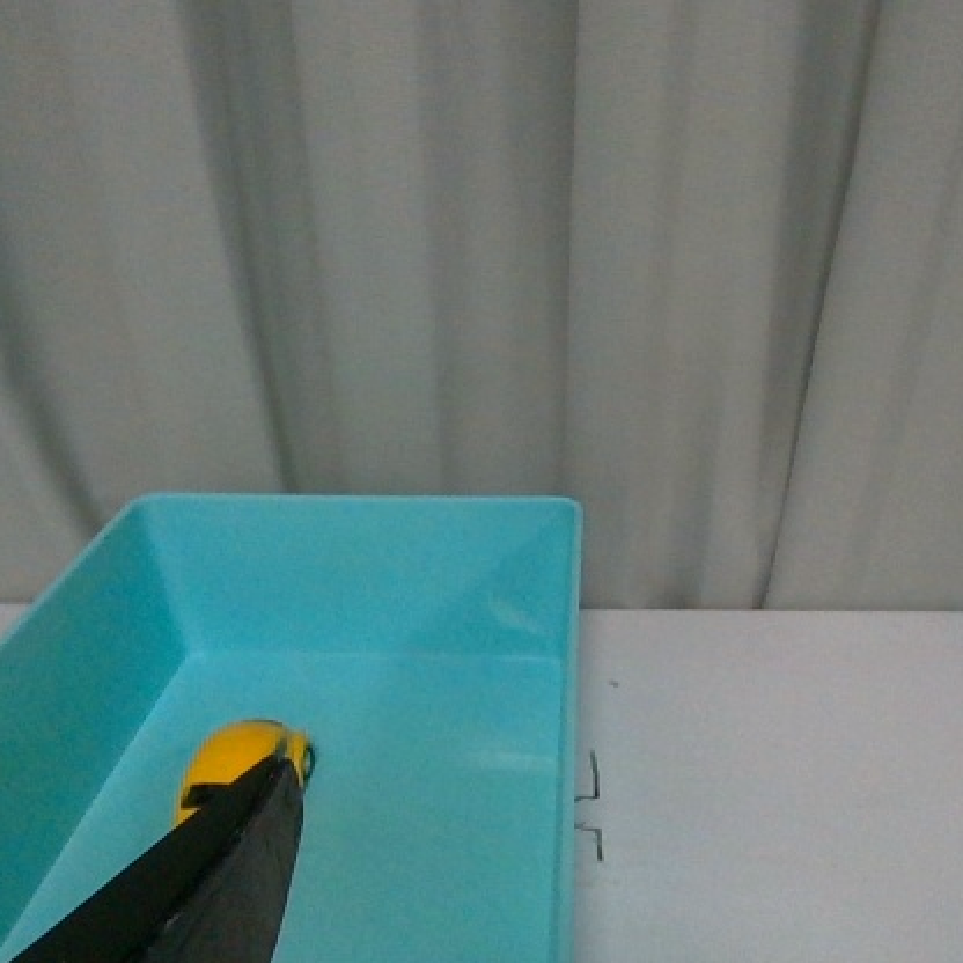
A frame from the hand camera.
Question: In the photo, does the turquoise bin at pixel x=417, y=954 appear to the left of the hand? Yes or no?
Answer: Yes.

Question: How far forward until the jaws are level with the turquoise bin at pixel x=417, y=954 in millimeters? Number only.
Answer: 164

